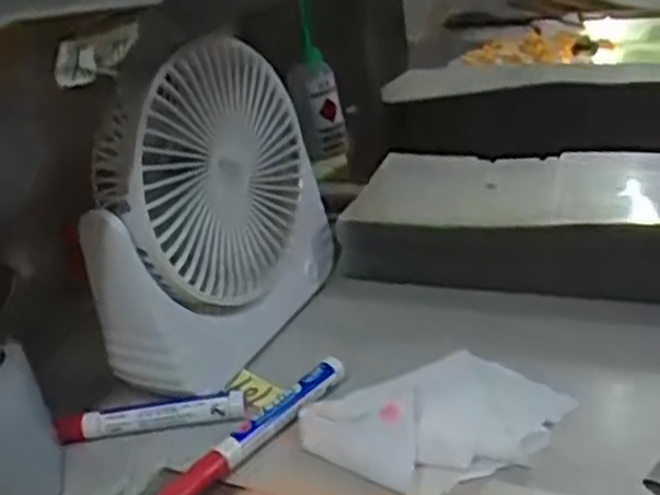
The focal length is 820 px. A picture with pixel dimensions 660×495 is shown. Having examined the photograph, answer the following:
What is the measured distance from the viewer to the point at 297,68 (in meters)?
0.881

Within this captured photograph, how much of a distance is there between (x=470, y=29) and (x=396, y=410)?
139.9 centimetres

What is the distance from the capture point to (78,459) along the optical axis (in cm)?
50.3

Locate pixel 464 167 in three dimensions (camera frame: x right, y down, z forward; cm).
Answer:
(10.6, -6.4, 64.9)

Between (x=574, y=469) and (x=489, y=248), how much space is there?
18.9 cm

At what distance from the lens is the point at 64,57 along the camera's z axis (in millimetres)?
371

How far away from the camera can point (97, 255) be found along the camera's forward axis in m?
0.478

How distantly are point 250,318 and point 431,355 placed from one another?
132 millimetres

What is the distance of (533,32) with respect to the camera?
50.83 inches

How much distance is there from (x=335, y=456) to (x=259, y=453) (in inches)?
1.74

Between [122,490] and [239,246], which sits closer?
[122,490]

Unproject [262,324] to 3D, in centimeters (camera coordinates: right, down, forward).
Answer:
(-4.9, 5.6, 59.8)

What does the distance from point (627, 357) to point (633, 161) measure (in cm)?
18.8

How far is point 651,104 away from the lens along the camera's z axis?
0.682 m

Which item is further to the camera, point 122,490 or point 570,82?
point 570,82

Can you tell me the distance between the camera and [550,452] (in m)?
0.423

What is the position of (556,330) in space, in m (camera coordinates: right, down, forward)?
(0.147, 0.054, 0.533)

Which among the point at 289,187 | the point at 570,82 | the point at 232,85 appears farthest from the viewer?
the point at 570,82

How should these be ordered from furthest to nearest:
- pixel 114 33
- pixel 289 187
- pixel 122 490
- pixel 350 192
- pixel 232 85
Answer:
1. pixel 350 192
2. pixel 289 187
3. pixel 232 85
4. pixel 122 490
5. pixel 114 33

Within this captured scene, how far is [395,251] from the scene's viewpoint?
1.965 feet

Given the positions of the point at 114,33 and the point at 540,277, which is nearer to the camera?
the point at 114,33

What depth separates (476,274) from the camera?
1.912 feet

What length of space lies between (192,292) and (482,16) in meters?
1.296
